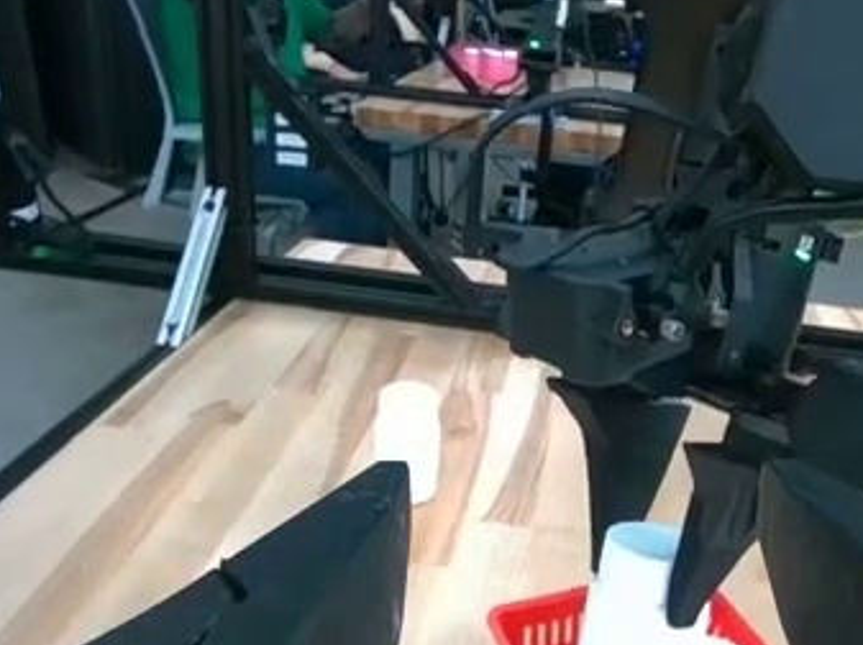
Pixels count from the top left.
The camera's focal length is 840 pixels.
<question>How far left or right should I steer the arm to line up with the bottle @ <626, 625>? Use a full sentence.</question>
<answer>The side-to-side move that centers the gripper on the bottle @ <626, 625> is 1 inch right.</answer>
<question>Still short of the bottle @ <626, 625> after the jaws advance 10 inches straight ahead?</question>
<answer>No</answer>
